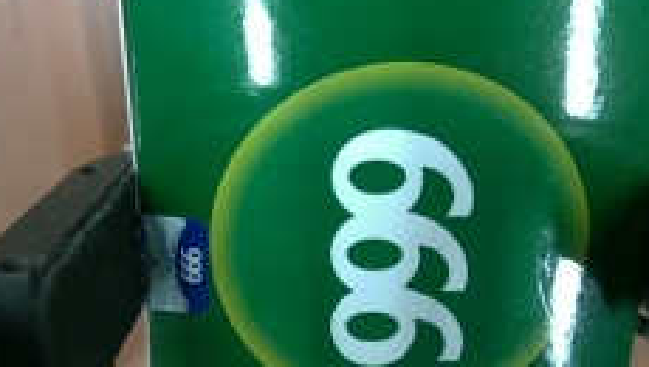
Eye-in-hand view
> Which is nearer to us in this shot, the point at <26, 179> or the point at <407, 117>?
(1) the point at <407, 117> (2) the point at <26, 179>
1
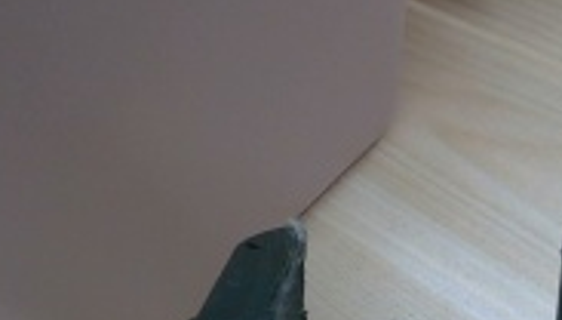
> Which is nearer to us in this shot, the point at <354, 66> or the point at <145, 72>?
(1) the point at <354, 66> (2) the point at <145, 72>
2
